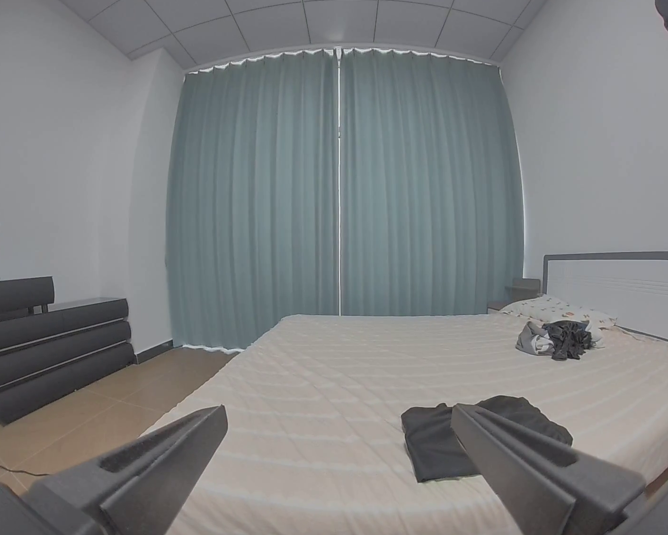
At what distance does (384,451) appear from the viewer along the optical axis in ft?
1.204

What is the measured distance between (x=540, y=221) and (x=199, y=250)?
2.993 metres

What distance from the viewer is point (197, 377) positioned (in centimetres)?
148.7

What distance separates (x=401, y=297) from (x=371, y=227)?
629 millimetres

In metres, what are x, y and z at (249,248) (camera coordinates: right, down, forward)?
(-0.722, -0.173, 2.056)

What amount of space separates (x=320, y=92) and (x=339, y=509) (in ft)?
8.642

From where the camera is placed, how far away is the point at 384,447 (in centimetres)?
37.8

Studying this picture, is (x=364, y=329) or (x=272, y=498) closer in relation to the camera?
(x=272, y=498)

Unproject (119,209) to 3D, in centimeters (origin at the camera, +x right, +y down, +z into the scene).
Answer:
(-174.8, -51.3, 160.5)

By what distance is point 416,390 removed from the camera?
0.603 meters

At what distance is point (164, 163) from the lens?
2.037 metres

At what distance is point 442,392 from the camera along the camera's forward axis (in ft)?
1.896

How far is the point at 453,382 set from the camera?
62.8 cm

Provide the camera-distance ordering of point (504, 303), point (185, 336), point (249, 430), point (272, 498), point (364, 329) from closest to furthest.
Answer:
1. point (272, 498)
2. point (249, 430)
3. point (364, 329)
4. point (504, 303)
5. point (185, 336)

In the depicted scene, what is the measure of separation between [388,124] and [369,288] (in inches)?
56.98

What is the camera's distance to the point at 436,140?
1954 mm

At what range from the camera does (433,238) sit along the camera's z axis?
197.4cm

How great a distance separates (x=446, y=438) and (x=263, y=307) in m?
1.880

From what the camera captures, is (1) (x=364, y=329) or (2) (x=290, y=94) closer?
(1) (x=364, y=329)

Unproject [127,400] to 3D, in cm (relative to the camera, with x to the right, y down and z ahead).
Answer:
(-122.4, 74.5, 104.7)

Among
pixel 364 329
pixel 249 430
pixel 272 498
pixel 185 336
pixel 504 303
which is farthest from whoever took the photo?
pixel 185 336

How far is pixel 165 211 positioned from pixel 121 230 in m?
0.543

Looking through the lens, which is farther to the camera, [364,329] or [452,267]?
[452,267]
